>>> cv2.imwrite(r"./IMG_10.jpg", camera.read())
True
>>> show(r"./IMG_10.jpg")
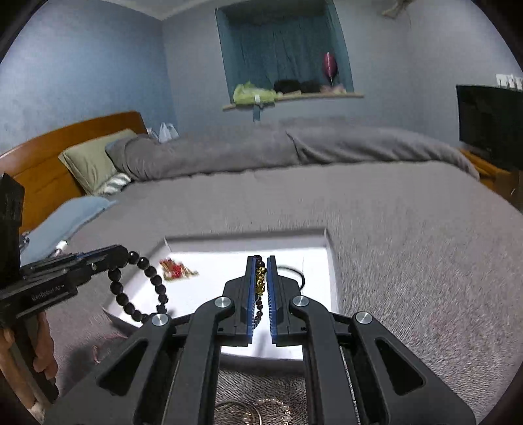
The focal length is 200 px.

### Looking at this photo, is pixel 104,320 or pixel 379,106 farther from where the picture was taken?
pixel 379,106

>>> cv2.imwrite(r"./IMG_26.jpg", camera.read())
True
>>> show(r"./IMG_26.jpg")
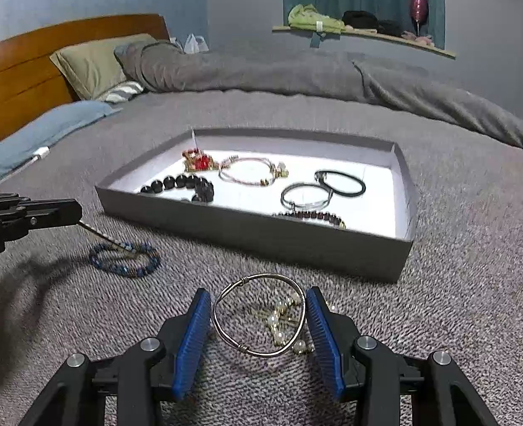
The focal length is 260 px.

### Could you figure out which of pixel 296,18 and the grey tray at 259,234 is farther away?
pixel 296,18

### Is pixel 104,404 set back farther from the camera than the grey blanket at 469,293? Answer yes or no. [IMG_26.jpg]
no

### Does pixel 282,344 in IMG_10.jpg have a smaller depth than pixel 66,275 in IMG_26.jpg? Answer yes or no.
yes

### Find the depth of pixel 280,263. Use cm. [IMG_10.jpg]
27.7 cm

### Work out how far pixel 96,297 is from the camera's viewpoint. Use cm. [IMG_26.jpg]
14.6 cm

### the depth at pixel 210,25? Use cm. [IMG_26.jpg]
204.3 cm

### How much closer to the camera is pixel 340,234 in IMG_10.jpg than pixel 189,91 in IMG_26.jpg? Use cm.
59.3 cm

